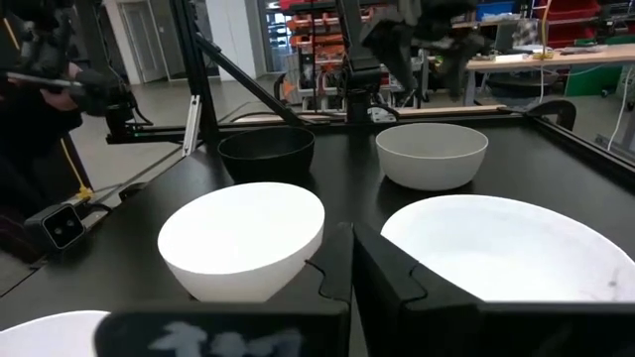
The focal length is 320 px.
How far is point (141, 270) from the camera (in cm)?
35.2
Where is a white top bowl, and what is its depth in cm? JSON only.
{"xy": [512, 252], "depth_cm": 28.2}
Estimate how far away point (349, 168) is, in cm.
54.2
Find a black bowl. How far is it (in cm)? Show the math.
Pixel: (250, 148)
Edges: (220, 154), (313, 154)
Span in pixels = 313 - 220 = 93 px
Physical span ~ 15.5 cm
Distance from the camera = focal length * physical span / span in pixels = 320 * 15.5 / 93 = 53.3 cm
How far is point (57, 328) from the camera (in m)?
0.221
